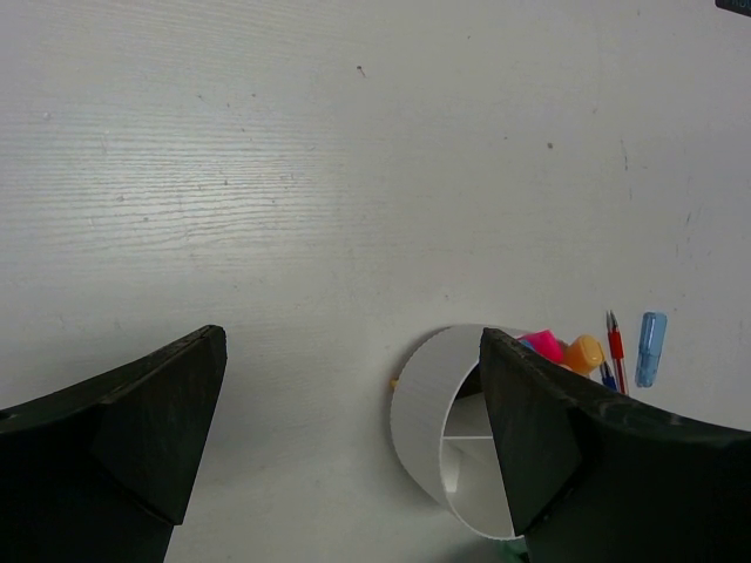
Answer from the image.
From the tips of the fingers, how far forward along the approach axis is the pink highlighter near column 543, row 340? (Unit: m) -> Approximately 0.087 meters
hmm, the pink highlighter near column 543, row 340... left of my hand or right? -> Right
